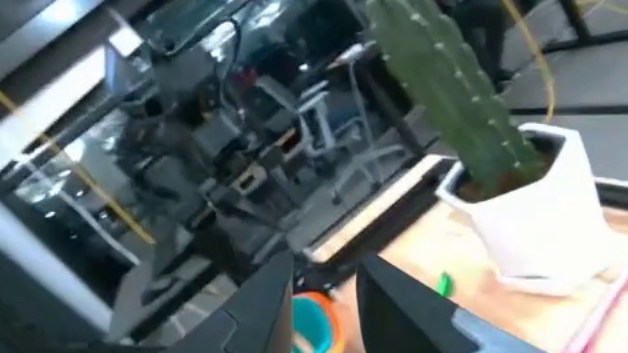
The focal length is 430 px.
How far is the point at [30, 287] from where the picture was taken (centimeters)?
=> 295.0cm
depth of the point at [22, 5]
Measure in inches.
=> 124.2in
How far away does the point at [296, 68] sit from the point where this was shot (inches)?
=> 148.7in
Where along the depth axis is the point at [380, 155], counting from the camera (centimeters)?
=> 347.6cm
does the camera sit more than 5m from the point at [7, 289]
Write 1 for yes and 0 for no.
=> 0
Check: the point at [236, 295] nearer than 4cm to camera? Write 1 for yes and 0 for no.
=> 0
